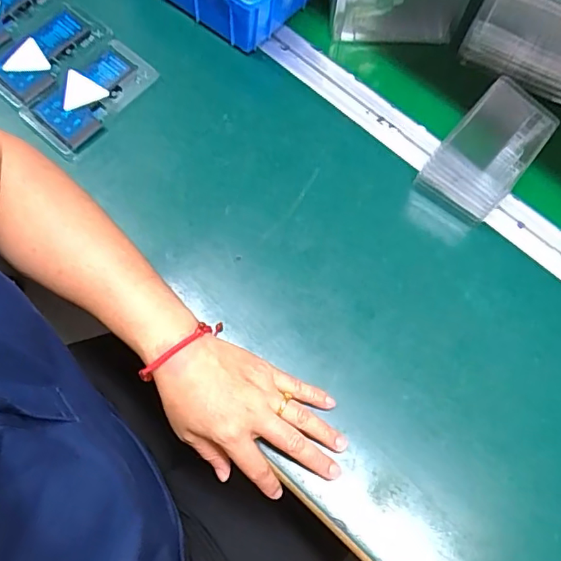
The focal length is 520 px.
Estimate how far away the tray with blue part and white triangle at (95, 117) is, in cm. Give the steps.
Edge pixels: (43, 137), (133, 52)
Actual size ≈ 12.1 cm
Size in pixels = √((133 − 43)² + (137 − 52)²) = 124 px
Depth = focal length × actual size ÷ size in pixels = 520 × 12.1 ÷ 124 = 50.7 cm
